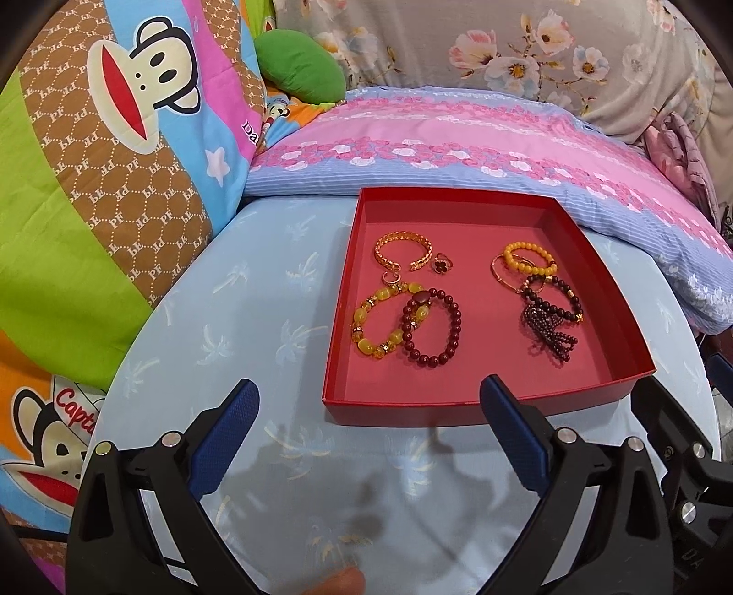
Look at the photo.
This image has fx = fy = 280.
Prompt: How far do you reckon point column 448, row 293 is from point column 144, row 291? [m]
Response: 0.320 m

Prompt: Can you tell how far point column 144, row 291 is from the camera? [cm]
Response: 24.1 cm

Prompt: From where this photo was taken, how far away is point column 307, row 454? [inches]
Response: 6.6 in

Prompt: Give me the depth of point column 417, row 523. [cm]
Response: 13.0 cm

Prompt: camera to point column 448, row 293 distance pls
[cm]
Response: 24.9 cm

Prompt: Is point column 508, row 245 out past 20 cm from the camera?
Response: yep

